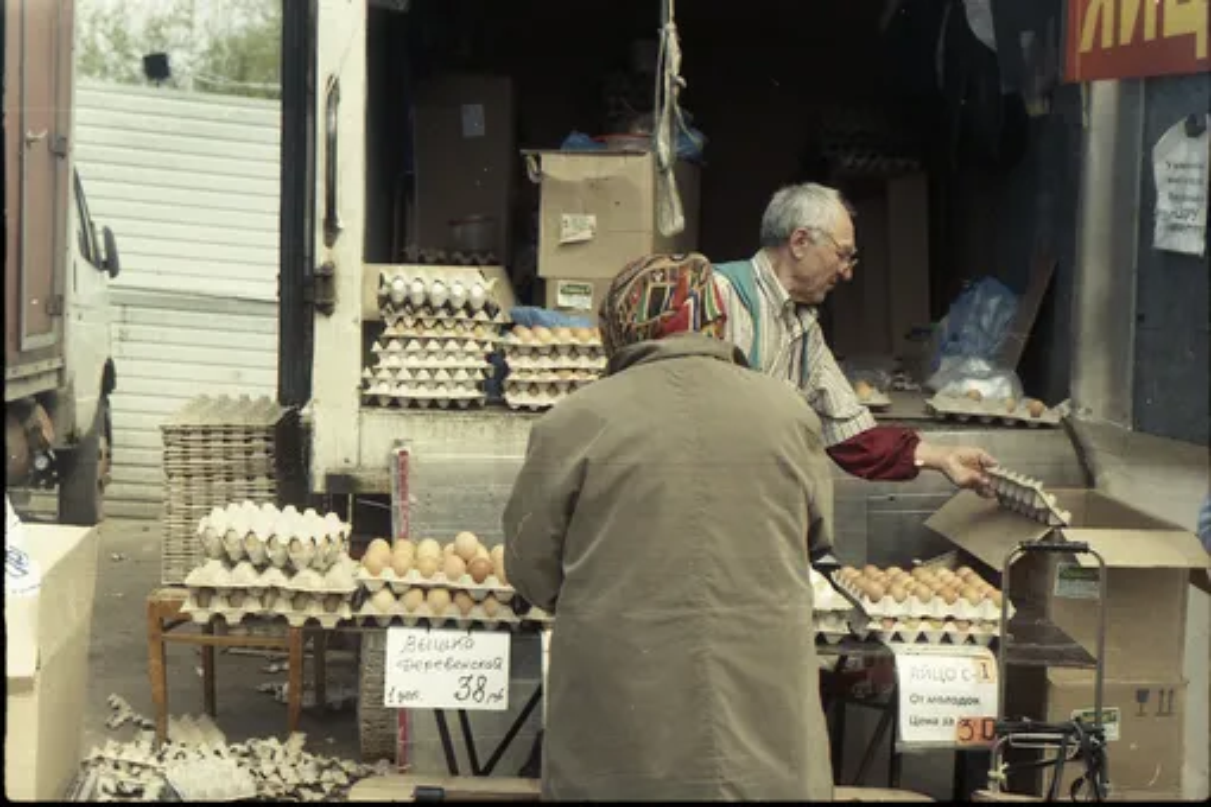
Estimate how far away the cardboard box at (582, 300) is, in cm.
716.0
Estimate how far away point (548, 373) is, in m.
6.629
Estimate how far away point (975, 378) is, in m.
7.258
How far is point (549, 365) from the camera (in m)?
6.629
